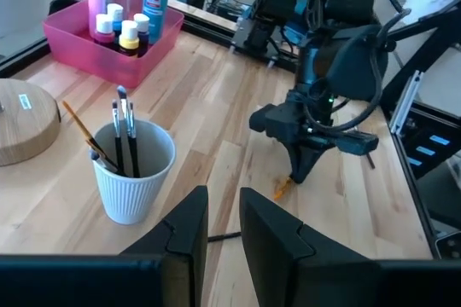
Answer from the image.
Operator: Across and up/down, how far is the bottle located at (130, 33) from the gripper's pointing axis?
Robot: left by 12.8cm, up by 9.1cm
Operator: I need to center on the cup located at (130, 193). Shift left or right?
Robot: left
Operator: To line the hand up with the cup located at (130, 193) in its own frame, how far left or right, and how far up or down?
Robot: left by 7.7cm, down by 6.9cm
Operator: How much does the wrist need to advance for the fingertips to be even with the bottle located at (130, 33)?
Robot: 41.2cm
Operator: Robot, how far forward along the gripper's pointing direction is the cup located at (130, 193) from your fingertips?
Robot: 14.1cm
